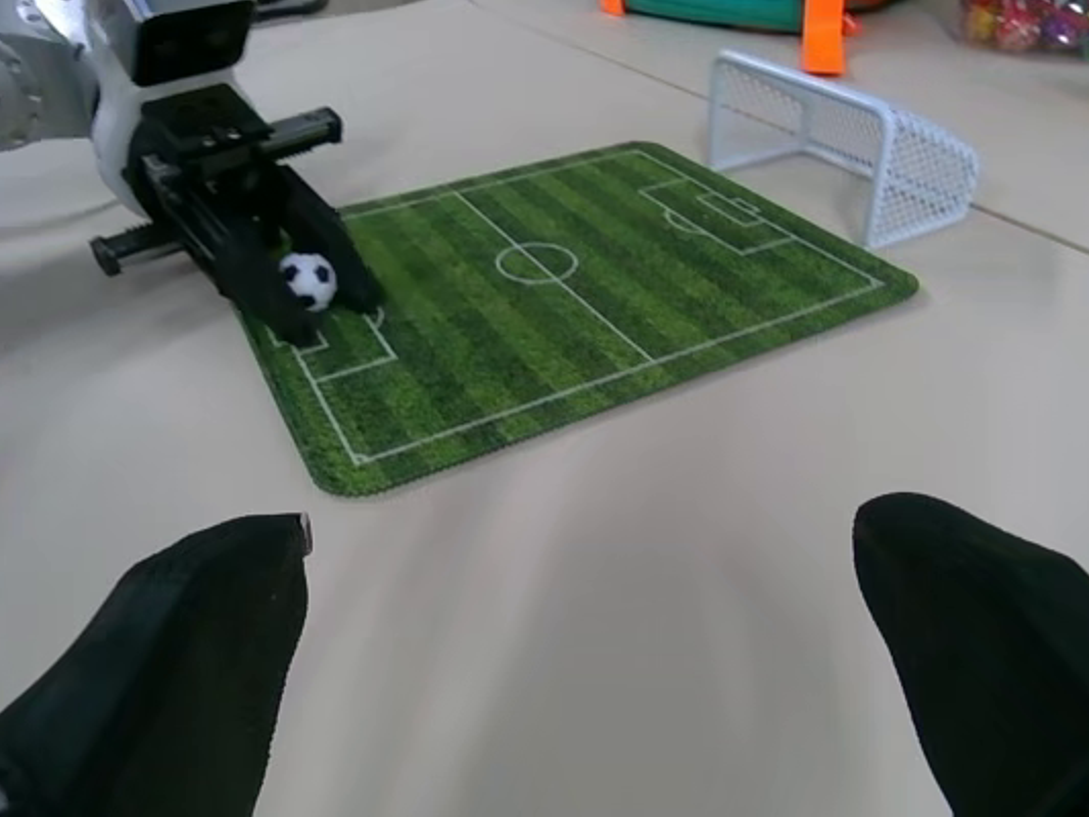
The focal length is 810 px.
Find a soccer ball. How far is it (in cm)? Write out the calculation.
Position in the image: (307, 274)
Endpoints: (295, 254), (328, 304)
Size in pixels = √((328 − 295)² + (304 − 254)²) = 60 px
True size ≈ 2.1 cm
Distance from the camera = focal length × true size ÷ size in pixels = 810 × 2.1 ÷ 60 = 28.4 cm
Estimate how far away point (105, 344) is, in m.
0.297
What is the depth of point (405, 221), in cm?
36.3
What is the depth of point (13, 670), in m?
0.184
